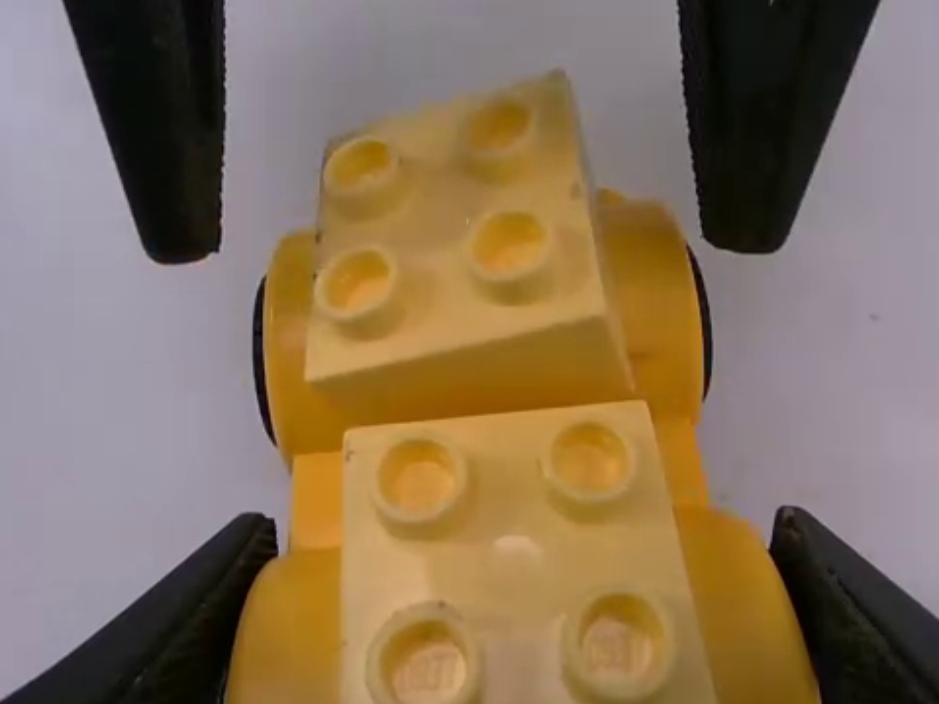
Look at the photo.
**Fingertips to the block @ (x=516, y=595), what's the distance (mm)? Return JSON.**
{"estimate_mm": 29}

